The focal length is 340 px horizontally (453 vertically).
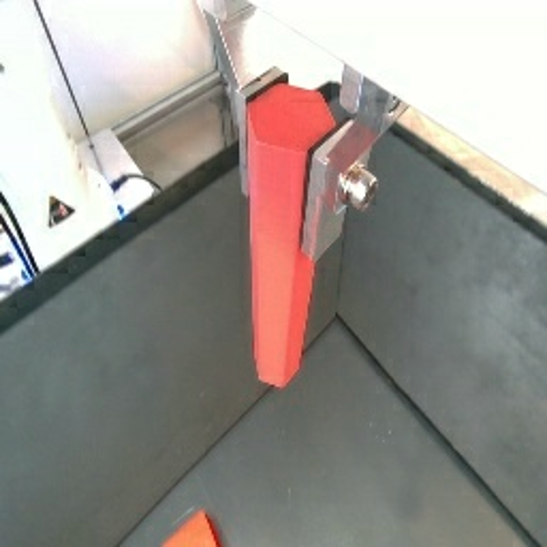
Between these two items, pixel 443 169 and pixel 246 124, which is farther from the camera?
pixel 443 169

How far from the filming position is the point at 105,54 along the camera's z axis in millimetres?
755

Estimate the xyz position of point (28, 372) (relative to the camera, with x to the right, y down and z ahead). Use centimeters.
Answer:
(-22.9, 7.0, 31.8)

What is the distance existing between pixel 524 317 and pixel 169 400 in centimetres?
40.0

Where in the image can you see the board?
[189, 530]

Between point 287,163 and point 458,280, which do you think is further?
point 458,280

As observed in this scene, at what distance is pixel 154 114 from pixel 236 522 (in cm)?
67.4

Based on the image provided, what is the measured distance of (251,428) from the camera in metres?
0.427

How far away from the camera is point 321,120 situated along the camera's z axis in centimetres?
12.3

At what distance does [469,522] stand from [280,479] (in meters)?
0.213

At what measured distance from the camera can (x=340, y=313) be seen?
1.605ft

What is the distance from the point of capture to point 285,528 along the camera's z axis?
0.374 meters

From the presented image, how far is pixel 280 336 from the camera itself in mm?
188

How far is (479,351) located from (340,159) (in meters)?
0.369

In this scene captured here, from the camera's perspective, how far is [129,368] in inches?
14.18

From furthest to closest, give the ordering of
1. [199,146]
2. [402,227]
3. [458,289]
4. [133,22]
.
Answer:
[199,146], [133,22], [402,227], [458,289]

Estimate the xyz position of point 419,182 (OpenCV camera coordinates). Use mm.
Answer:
(193, -89, 421)

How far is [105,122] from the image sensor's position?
81.2 centimetres
